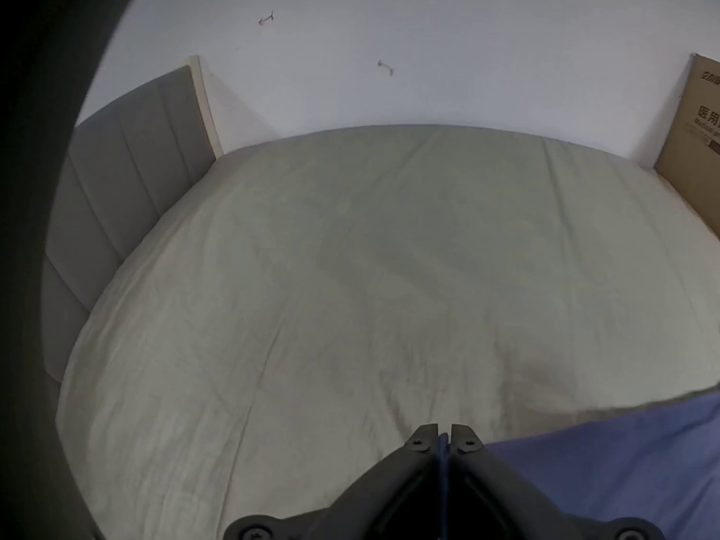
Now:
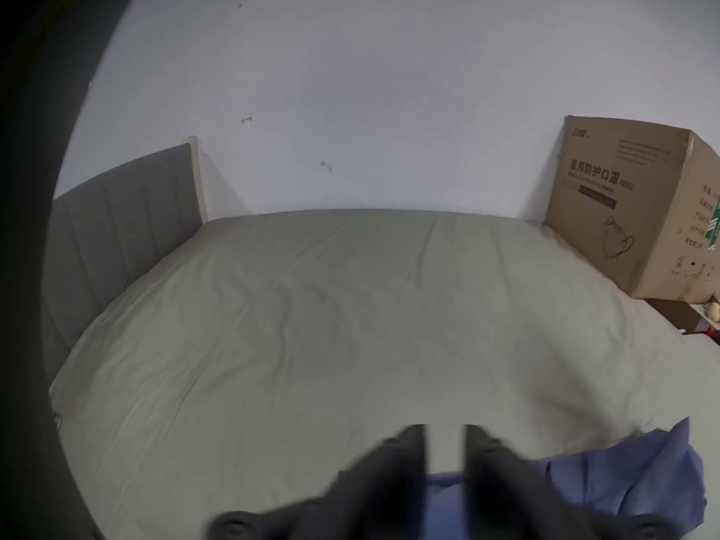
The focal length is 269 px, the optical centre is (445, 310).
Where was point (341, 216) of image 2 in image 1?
[411, 133]
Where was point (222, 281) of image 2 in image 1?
[237, 253]
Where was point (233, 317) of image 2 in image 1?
[260, 338]
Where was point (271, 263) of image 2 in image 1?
[317, 211]
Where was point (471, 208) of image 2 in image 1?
[579, 137]
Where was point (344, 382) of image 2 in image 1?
hidden
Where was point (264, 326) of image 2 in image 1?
[328, 366]
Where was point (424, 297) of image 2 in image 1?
[601, 294]
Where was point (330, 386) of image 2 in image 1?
hidden
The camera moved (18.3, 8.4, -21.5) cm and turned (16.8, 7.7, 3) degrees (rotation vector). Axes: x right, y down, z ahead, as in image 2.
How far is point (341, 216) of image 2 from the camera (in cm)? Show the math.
In image 1: (411, 133)
Lens distortion: too large to triangulate
Depth by eye ≈ 86.3 cm
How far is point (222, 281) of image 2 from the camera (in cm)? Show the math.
In image 1: (237, 253)
Lens distortion: too large to triangulate
Depth by eye ≈ 47.4 cm
